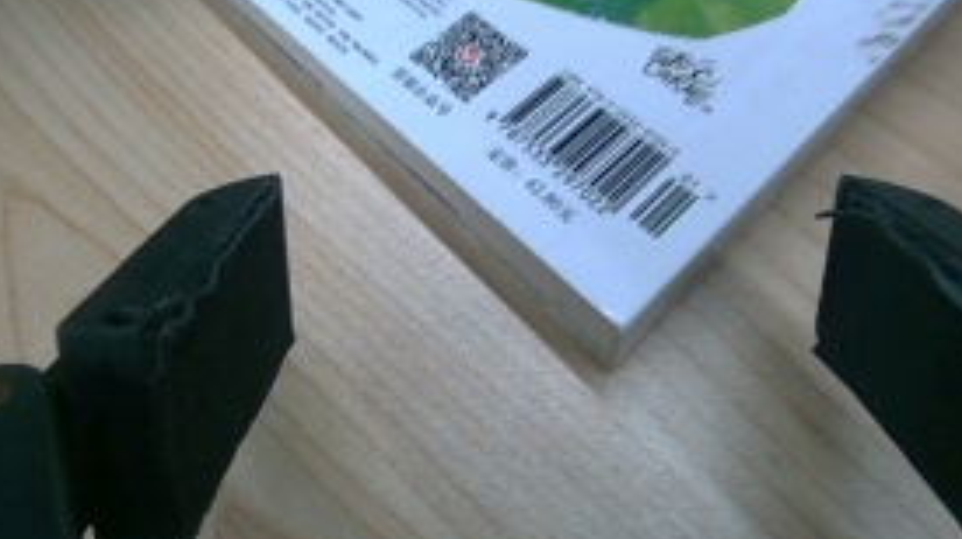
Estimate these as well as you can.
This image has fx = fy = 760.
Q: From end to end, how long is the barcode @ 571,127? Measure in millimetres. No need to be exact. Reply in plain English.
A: I'd put the barcode @ 571,127 at 22 millimeters.
